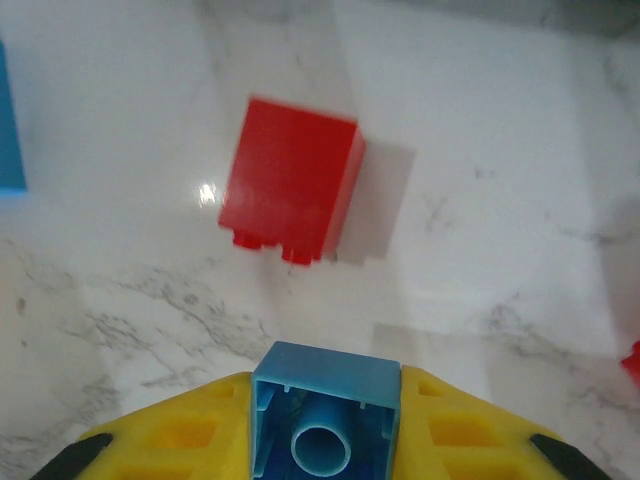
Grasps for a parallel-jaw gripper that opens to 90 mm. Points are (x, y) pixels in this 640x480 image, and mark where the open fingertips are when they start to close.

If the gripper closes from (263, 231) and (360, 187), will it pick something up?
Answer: No

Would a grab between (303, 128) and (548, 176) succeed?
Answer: No

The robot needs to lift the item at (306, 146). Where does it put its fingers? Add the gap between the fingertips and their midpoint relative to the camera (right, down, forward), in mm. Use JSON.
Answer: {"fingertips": [[227, 171], [382, 213]], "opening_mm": 55, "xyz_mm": [-6, -17, 132]}

